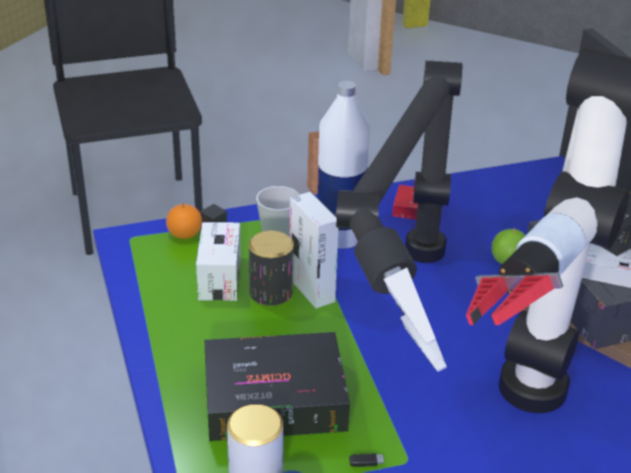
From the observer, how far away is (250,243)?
165.2 centimetres

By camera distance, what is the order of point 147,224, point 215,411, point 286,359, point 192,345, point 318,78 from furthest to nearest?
point 318,78
point 147,224
point 192,345
point 286,359
point 215,411

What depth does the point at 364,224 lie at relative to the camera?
144.2 cm

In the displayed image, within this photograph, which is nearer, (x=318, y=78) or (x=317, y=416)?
(x=317, y=416)

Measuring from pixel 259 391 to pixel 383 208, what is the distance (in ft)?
2.006

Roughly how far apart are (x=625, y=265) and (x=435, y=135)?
0.377 meters

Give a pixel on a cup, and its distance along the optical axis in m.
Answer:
(275,208), 1.862 m

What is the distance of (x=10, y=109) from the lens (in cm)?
417.1

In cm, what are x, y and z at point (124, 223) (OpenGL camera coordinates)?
(-67.2, 4.7, -352.3)

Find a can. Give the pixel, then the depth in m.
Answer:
[270, 268], 1.642 m

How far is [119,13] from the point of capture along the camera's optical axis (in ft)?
10.928

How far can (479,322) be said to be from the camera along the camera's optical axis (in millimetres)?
1673

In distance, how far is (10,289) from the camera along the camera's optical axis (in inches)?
126.29

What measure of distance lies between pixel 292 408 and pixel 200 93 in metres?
3.074

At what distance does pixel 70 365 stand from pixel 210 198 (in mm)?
958

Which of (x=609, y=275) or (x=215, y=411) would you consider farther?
(x=609, y=275)

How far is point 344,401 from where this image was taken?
1.433m

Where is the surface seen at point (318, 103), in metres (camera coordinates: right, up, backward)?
(0.015, 0.568, -4.281)

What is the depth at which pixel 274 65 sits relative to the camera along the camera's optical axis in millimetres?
4572
